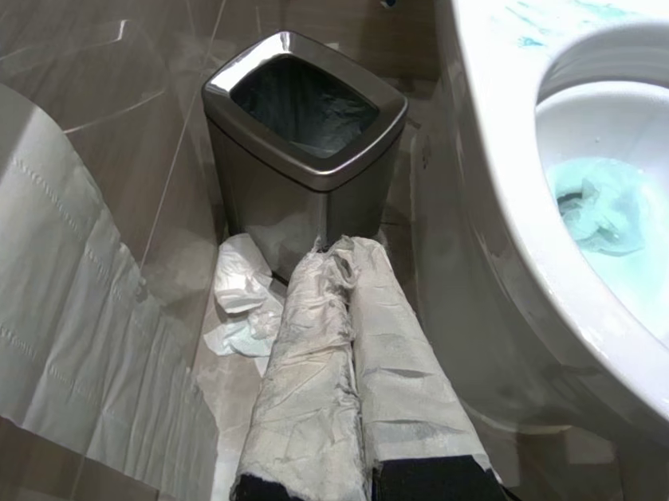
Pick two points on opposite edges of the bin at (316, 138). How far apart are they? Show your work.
Real span ≈ 27.2 cm
Edge pixels: (221, 186), (402, 95)
Span in pixels = √((402 - 221)² + (186 - 95)²) = 203 px
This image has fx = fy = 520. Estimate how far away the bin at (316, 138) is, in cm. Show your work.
Depth = focal length · real span / span in pixels = 520 · 27.2 / 203 = 69.7 cm
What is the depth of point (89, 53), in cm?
39.6
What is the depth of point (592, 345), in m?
0.345
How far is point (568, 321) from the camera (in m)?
0.354
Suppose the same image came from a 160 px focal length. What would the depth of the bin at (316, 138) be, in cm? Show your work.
Depth = focal length · real span / span in pixels = 160 · 27.2 / 203 = 21.4 cm
